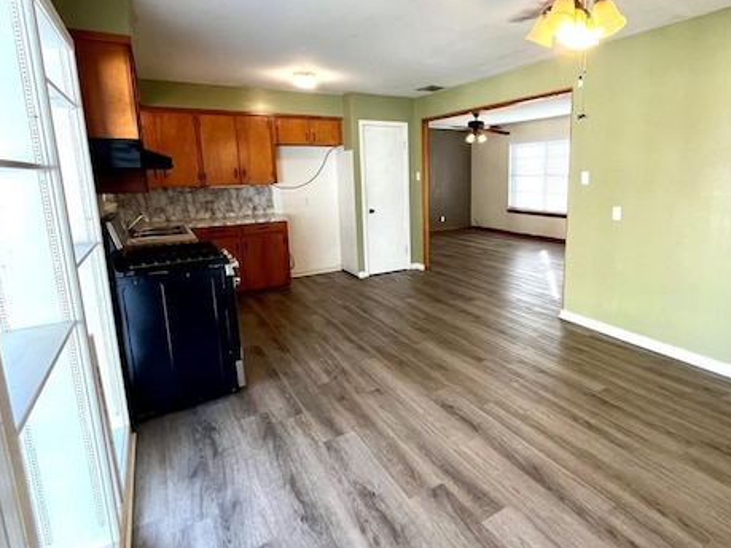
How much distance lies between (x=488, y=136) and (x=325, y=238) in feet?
15.7

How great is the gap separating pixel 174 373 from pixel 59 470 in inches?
45.0

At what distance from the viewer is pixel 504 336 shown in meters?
3.51

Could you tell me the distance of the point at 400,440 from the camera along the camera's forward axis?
2.31 meters

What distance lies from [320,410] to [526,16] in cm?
273

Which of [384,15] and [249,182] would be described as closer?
[384,15]

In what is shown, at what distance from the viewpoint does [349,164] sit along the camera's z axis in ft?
18.0

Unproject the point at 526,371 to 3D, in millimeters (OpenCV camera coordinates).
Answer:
(1189, 704, 2894)

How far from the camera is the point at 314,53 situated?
3465 millimetres

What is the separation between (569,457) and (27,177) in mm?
2521

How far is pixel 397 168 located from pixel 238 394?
380 centimetres

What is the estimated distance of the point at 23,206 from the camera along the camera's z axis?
1464 mm

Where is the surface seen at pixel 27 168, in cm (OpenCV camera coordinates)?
(-90, -30, 123)

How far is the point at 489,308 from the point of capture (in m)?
4.25

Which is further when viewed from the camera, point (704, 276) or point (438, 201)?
point (438, 201)

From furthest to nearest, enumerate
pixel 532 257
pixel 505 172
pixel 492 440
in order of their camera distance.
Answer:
pixel 505 172 > pixel 532 257 > pixel 492 440

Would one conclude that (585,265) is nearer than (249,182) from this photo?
Yes

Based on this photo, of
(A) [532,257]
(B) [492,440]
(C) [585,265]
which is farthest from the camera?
(A) [532,257]

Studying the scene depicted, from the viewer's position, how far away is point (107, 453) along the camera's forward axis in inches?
69.6

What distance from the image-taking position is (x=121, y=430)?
8.07 ft

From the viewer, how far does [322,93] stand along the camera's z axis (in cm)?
529

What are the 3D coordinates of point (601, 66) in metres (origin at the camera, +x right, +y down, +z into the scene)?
(1.96, -1.73, 3.03)

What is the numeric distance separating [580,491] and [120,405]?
2.40 metres
